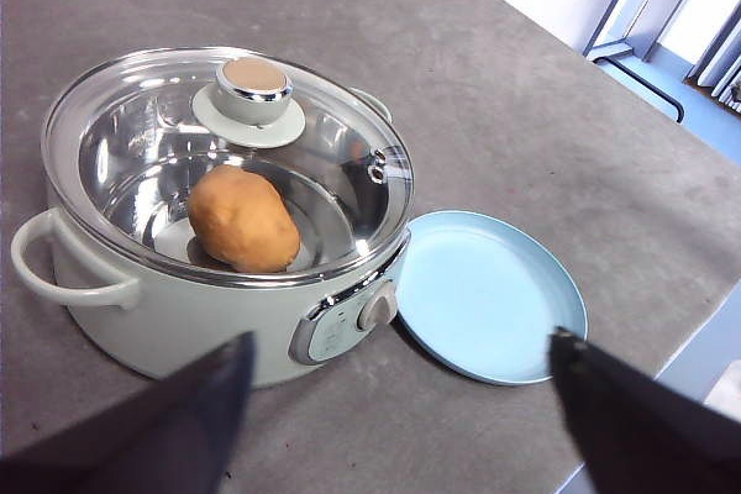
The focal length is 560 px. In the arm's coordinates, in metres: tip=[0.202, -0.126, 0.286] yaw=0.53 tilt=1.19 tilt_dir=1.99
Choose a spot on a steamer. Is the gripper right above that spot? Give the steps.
Steamer: at (187, 284)
Where the gripper would land: below the picture
Error right in the picture ~ -0.084 m
Error up in the picture ~ 0.128 m
Picture right, in the arm's axes = (cos(yaw), sin(yaw)) = (cos(0.53), sin(0.53)) = (0.863, 0.506)
Picture up, in the arm's axes = (-sin(yaw), cos(yaw)) = (-0.506, 0.863)
Move = error right * picture right + error up * picture up = -0.084 * (0.863, 0.506) + 0.128 * (-0.506, 0.863) = (-0.137, 0.068) m
Target = tip + move = (0.202, -0.126) + (-0.137, 0.068) = (0.065, -0.058) m
Length of the move = sqrt((-0.137)**2 + 0.068**2) = 0.153 m
Lined up (within 0.02 m)? 0.153 >= 0.02, so no
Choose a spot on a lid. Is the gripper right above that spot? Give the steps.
Lid: at (248, 99)
Where the gripper would land: below the picture
Error right in the picture ~ -0.075 m
Error up in the picture ~ 0.225 m
Picture right, in the arm's axes = (cos(yaw), sin(yaw)) = (cos(0.53), sin(0.53)) = (0.863, 0.506)
Picture up, in the arm's axes = (-sin(yaw), cos(yaw)) = (-0.506, 0.863)
Move = error right * picture right + error up * picture up = -0.075 * (0.863, 0.506) + 0.225 * (-0.506, 0.863) = (-0.179, 0.156) m
Target = tip + move = (0.202, -0.126) + (-0.179, 0.156) = (0.023, 0.030) m
Length of the move = sqrt((-0.179)**2 + 0.156**2) = 0.237 m
Lined up (within 0.02 m)? 0.237 >= 0.02, so no
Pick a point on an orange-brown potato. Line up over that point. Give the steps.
Orange-brown potato: at (243, 219)
Where the gripper would land: below the picture
Error right in the picture ~ -0.069 m
Error up in the picture ~ 0.209 m
Picture right, in the arm's axes = (cos(yaw), sin(yaw)) = (cos(0.53), sin(0.53)) = (0.863, 0.506)
Picture up, in the arm's axes = (-sin(yaw), cos(yaw)) = (-0.506, 0.863)
Move = error right * picture right + error up * picture up = -0.069 * (0.863, 0.506) + 0.209 * (-0.506, 0.863) = (-0.165, 0.145) m
Target = tip + move = (0.202, -0.126) + (-0.165, 0.145) = (0.037, 0.019) m
Length of the move = sqrt((-0.165)**2 + 0.145**2) = 0.220 m
Already lined up (within 0.02 m)? 0.220 >= 0.02, so no
